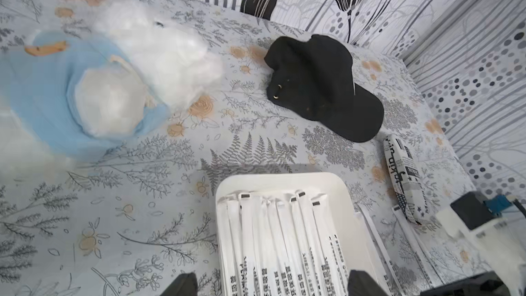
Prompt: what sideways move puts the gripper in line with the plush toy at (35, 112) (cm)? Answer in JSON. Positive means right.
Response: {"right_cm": -17.8}

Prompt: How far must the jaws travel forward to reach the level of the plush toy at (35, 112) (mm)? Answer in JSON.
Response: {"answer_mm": 109}

